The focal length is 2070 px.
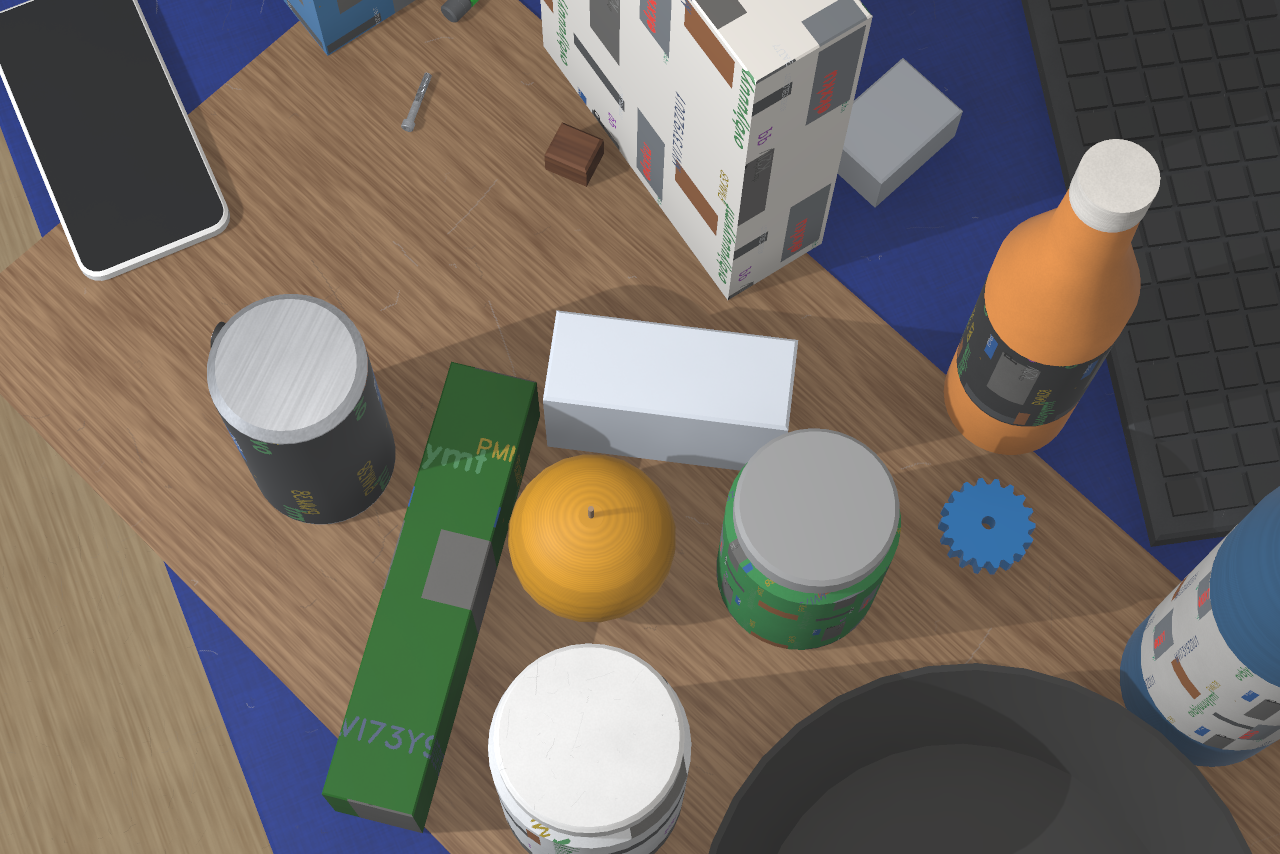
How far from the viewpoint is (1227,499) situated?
94.4 centimetres

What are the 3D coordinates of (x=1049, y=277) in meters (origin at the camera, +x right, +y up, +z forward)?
(0.161, 0.059, 0.813)

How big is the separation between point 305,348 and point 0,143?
120.5cm

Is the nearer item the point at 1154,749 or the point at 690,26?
the point at 690,26

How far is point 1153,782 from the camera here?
88.8cm

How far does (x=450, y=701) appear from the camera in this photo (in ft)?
2.93

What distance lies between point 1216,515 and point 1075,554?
0.216ft

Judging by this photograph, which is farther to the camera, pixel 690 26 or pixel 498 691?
pixel 498 691

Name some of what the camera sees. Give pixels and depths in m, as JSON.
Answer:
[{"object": "jar", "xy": [590, 753], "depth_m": 0.799}, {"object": "block", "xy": [574, 154], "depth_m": 0.996}]

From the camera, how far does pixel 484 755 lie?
91.7cm

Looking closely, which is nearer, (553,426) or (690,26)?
(690,26)

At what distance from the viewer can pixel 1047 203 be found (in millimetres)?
1011

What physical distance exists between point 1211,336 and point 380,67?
1.393 feet

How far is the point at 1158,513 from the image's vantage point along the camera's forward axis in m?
0.94

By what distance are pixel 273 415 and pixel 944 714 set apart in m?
0.32

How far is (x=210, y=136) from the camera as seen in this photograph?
101.7 centimetres

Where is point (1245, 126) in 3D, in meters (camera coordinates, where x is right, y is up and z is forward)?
(0.296, 0.147, 1.011)

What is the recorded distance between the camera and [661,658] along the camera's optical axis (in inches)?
36.70
